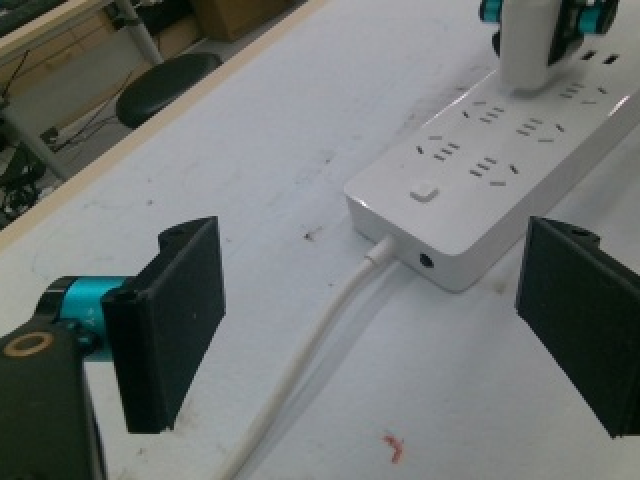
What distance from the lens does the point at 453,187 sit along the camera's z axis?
0.231m

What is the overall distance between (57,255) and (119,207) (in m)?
0.059

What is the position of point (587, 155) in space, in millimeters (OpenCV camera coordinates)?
(150, -48, 237)

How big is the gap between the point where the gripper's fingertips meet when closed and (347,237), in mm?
158

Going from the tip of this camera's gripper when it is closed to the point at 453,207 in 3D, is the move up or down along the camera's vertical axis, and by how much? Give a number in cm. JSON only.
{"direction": "up", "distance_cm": 2.4}

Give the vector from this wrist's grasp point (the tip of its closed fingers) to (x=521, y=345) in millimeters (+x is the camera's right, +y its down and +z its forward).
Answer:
(79, 40, 81)

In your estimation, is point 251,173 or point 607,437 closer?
point 607,437

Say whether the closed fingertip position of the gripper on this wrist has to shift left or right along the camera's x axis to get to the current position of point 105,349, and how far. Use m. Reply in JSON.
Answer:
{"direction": "left", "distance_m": 0.051}

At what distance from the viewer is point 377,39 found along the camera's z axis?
448 millimetres

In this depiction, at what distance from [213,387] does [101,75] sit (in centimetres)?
182.7

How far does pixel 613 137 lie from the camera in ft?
0.814

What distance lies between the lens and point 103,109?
220.3cm

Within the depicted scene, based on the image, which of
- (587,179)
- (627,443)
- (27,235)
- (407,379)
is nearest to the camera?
(627,443)

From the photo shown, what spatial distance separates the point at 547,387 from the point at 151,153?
1.242 ft

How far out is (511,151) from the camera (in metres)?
0.238

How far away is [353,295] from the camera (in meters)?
0.237

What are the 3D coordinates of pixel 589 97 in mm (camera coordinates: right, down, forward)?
(159, -84, 250)

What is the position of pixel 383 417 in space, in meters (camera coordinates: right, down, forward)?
(0.028, 0.078, 0.191)

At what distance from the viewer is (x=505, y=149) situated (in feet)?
0.789

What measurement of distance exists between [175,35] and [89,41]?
0.924m

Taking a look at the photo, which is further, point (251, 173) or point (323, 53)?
point (323, 53)

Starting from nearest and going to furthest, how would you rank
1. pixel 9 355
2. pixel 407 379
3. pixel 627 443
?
pixel 9 355 < pixel 627 443 < pixel 407 379

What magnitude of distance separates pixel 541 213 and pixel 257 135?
0.245 metres

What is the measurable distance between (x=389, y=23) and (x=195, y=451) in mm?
446

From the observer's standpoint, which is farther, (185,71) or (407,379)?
(185,71)

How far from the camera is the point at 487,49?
0.376 m

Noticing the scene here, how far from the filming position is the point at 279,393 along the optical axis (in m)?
0.210
